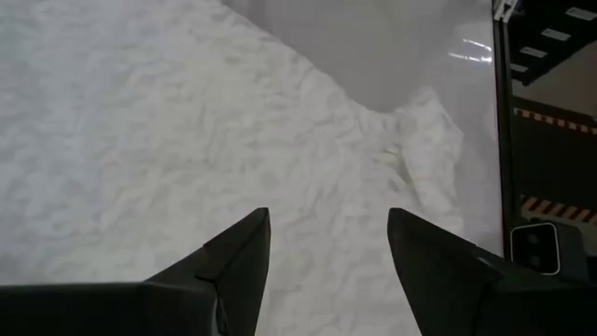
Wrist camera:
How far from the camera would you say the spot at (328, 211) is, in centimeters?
Approximately 27 cm.
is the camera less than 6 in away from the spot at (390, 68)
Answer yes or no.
No
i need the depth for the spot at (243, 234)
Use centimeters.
Looks like 8 cm.
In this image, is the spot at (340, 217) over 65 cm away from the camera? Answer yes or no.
No
